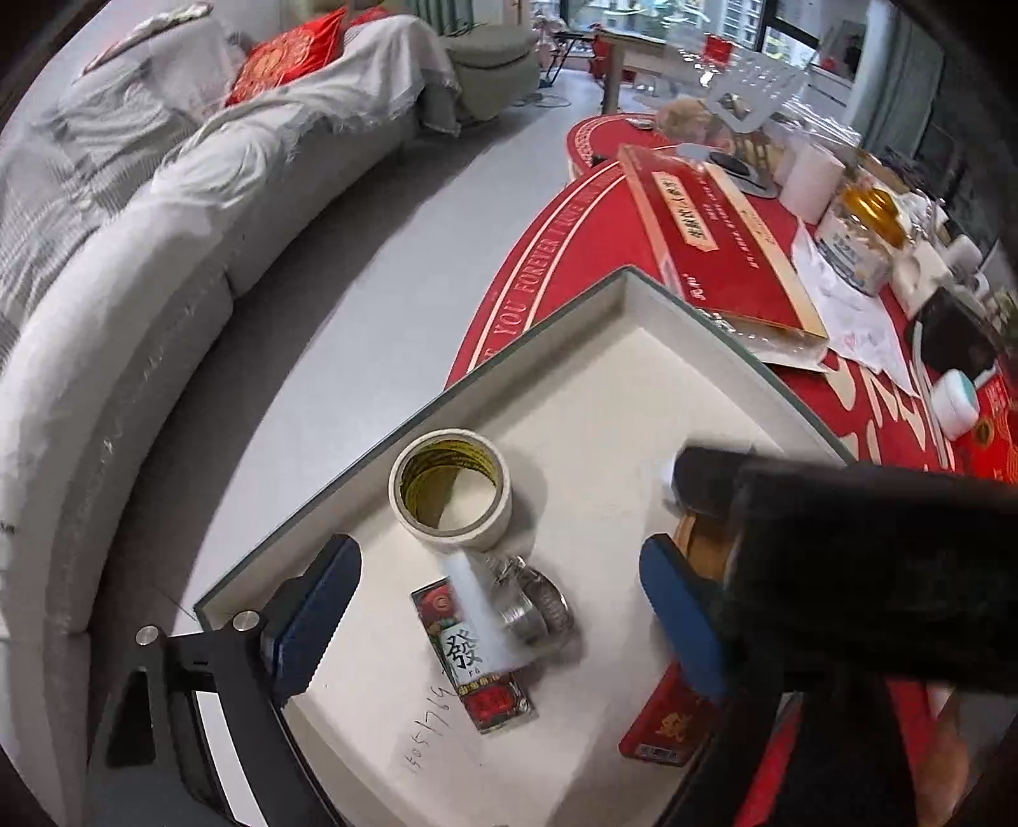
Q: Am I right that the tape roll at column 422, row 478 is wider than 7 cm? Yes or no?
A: No
